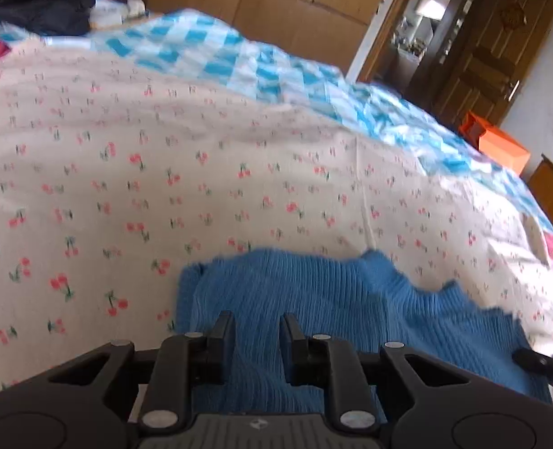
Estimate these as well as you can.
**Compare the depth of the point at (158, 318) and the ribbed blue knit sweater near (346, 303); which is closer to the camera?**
point at (158, 318)

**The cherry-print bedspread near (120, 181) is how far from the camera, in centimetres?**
26

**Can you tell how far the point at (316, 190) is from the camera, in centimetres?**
36

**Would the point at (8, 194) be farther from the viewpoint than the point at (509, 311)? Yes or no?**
No.

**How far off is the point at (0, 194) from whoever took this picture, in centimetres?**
19

